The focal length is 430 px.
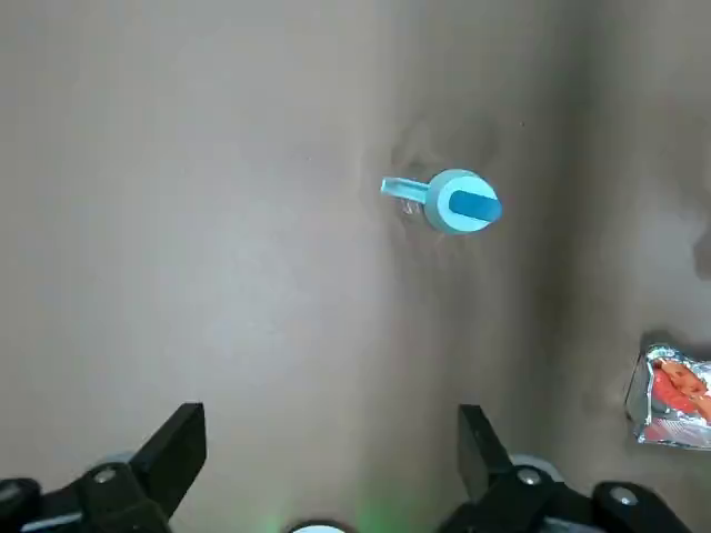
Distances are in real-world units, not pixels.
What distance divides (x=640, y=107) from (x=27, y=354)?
942 millimetres

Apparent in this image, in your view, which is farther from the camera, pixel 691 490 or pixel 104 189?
pixel 691 490

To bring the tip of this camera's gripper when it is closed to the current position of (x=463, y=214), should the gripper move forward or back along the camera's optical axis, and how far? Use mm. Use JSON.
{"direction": "forward", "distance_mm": 257}

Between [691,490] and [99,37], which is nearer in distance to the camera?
[99,37]

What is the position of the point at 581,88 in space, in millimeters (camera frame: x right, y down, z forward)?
(305, -251, 582)

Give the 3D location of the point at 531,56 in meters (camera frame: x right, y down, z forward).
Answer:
(0.232, -0.289, 0.570)

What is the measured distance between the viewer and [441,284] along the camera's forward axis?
2.073ft

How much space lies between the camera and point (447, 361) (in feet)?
2.160

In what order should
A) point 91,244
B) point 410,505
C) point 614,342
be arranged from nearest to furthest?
point 91,244, point 614,342, point 410,505

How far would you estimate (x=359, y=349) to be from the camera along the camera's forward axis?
0.648 meters

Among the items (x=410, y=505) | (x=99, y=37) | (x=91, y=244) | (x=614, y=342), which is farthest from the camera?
(x=410, y=505)

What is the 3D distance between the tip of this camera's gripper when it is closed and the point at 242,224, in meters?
0.484

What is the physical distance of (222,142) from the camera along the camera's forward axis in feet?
1.892

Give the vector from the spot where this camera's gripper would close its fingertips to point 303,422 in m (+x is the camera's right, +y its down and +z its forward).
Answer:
(-0.075, 0.182, 0.513)

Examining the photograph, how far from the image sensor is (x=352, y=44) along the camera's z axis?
21.97 inches

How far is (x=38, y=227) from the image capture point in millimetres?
588

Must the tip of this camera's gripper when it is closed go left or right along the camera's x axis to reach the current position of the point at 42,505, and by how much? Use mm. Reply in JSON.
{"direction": "left", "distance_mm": 61}

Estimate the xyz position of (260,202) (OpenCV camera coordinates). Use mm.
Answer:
(-134, -97, 596)

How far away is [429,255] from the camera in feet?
2.041

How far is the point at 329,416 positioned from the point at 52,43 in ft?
2.070

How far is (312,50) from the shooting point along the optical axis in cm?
55.8

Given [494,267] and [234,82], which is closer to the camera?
[234,82]

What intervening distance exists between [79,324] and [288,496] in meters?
0.417

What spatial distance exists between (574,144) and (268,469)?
669mm

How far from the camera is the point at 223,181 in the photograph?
1.927 ft

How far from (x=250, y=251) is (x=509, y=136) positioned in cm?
39.4

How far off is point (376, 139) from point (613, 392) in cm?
54.4
